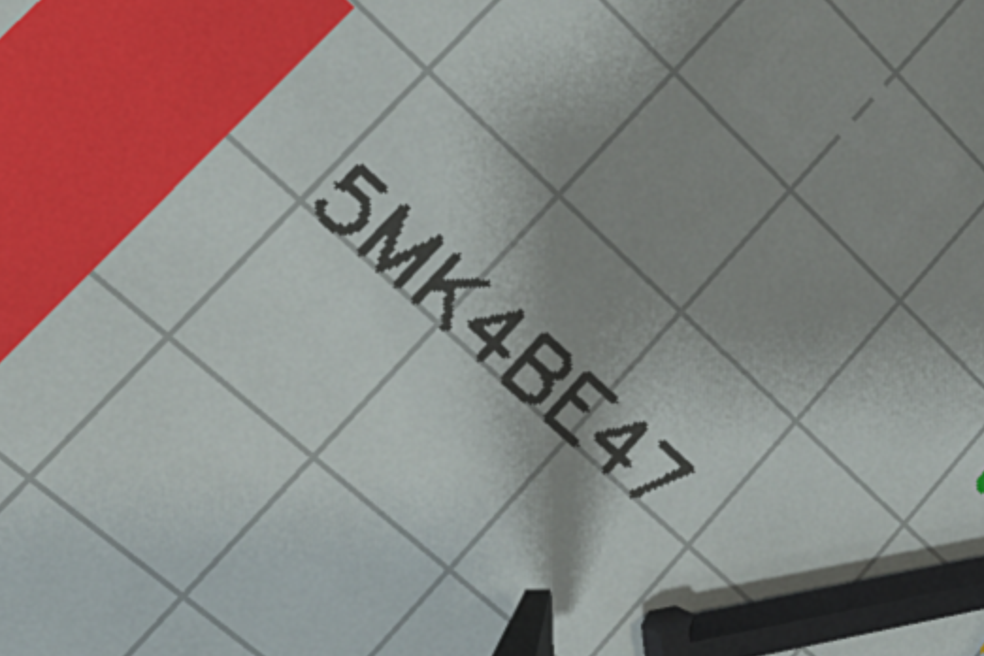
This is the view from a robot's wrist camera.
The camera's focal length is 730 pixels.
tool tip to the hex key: 1.6 cm.
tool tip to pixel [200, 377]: 9.2 cm.
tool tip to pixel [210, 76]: 11.0 cm.
